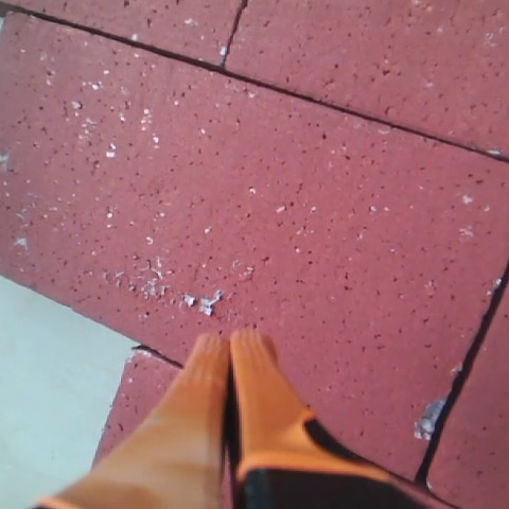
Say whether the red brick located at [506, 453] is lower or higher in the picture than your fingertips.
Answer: Lower
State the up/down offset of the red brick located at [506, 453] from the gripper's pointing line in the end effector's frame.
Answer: Down 63 millimeters
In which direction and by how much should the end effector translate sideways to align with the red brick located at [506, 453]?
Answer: Right 94 millimeters
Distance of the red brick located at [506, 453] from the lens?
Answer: Roughly 181 millimeters
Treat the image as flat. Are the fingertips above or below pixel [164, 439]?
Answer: Above
